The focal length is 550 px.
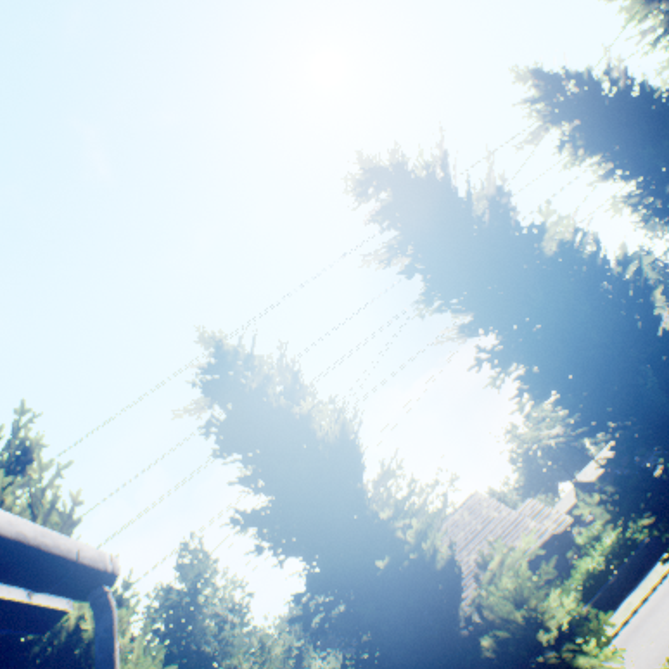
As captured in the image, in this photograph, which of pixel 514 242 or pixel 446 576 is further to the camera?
pixel 514 242

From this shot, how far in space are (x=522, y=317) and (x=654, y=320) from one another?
2297 millimetres

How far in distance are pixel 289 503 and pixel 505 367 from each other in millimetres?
5009

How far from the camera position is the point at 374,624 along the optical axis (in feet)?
26.5

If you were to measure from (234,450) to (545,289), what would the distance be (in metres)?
6.69

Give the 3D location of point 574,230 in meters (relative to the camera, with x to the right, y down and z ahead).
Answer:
(4.47, -1.97, 10.11)

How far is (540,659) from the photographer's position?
839 cm

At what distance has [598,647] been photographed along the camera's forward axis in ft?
26.6

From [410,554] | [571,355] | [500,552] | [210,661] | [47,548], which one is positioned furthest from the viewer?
[210,661]

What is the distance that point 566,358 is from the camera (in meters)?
9.56

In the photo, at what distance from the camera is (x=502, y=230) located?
10678 millimetres

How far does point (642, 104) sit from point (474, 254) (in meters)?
5.70

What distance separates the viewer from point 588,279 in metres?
10.5

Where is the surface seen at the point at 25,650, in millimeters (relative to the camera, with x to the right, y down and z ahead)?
(-4713, 4750, 8989)

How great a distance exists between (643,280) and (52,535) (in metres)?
10.0

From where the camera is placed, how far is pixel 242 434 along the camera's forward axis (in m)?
10.1

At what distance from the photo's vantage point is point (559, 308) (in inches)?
391

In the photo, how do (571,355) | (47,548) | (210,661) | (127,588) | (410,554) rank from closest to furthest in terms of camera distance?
1. (47,548)
2. (410,554)
3. (571,355)
4. (127,588)
5. (210,661)

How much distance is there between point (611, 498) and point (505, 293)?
13.0 ft

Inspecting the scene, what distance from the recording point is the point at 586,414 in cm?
1072

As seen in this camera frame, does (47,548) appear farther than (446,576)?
No

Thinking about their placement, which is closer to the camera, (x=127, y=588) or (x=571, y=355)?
(x=571, y=355)

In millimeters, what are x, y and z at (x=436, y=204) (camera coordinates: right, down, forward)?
(2229, -2875, 11800)
